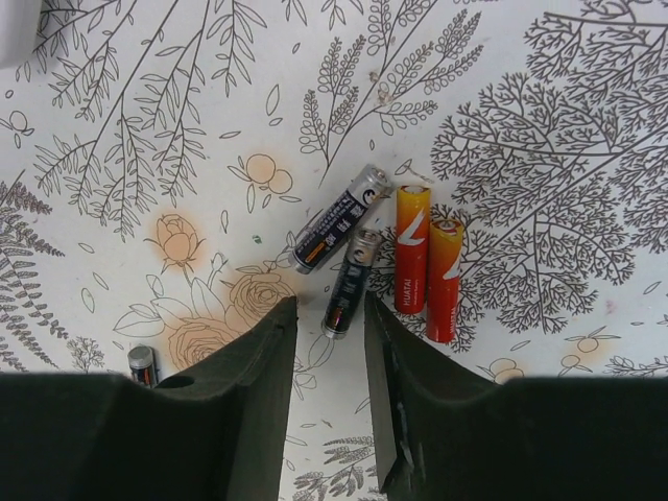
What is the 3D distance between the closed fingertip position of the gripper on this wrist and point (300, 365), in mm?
36

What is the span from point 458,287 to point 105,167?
0.13 m

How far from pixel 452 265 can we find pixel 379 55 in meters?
0.07

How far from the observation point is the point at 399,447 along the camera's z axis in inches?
2.73

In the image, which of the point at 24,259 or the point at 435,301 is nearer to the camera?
the point at 435,301

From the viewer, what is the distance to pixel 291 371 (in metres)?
0.13

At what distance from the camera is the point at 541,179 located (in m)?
0.12

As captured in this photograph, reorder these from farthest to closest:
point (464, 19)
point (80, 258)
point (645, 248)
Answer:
point (80, 258) > point (645, 248) > point (464, 19)

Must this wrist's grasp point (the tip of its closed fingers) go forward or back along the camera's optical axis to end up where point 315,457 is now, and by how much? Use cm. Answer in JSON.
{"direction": "forward", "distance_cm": 4.7}

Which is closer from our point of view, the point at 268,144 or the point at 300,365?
the point at 268,144

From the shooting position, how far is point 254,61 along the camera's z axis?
0.388 ft

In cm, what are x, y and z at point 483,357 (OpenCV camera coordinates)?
(5.7, 3.9, 15.5)

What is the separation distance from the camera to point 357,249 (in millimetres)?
136

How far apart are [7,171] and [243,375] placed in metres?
0.13

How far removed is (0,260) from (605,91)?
8.82 inches

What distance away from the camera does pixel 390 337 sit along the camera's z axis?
103 mm

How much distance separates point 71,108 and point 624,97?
166mm

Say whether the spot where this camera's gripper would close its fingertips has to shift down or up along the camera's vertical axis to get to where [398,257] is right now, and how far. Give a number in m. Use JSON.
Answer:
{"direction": "up", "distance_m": 0.018}

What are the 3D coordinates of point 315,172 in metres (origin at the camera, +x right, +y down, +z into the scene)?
(-0.006, -0.026, 0.131)

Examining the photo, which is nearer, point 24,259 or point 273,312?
point 273,312

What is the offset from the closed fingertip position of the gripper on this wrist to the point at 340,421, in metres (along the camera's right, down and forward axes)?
(0.004, 0.055, 0.033)

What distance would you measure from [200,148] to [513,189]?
0.325 feet

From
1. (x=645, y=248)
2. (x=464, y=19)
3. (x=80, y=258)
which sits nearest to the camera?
(x=464, y=19)

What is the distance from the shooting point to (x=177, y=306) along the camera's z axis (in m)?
0.17

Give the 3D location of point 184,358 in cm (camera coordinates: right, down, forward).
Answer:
(-6.6, 4.5, 17.8)

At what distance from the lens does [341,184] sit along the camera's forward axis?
0.13 m

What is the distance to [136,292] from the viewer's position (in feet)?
0.54
